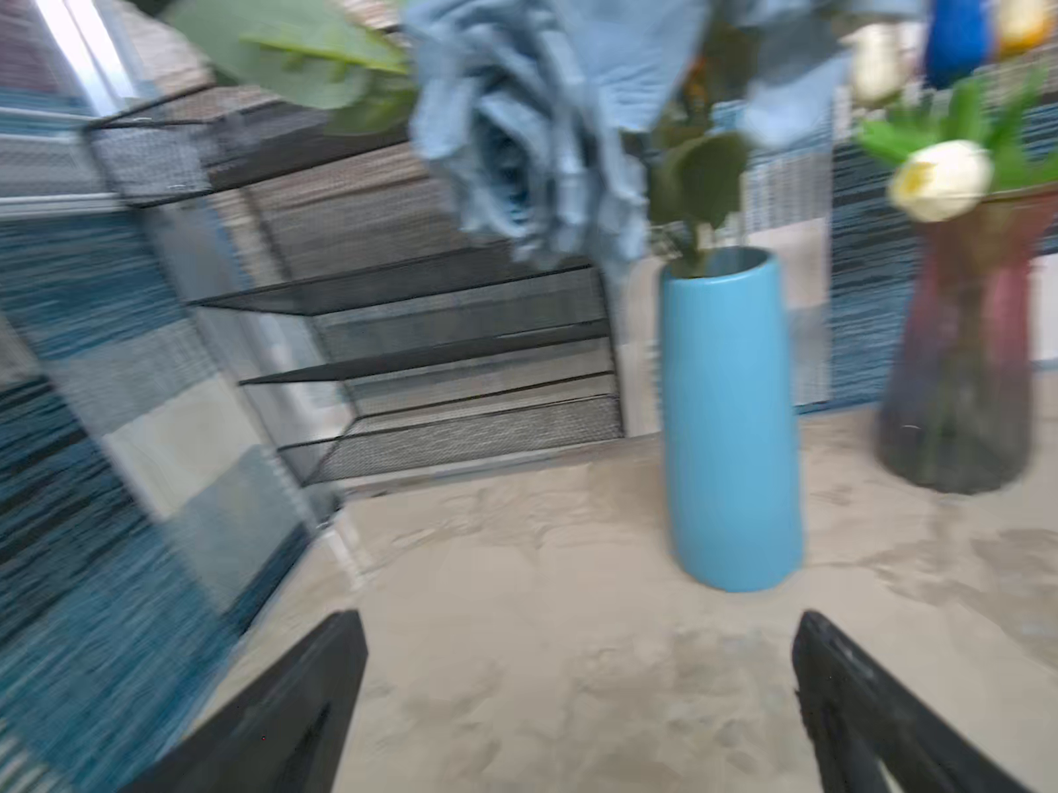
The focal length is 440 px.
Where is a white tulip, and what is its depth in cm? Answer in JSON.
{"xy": [939, 183], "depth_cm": 21.8}
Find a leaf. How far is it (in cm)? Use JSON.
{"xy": [715, 199], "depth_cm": 23.4}
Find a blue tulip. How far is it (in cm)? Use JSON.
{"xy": [957, 51], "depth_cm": 25.3}
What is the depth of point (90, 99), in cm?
39.6
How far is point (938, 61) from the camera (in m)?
0.260
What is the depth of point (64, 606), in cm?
32.5
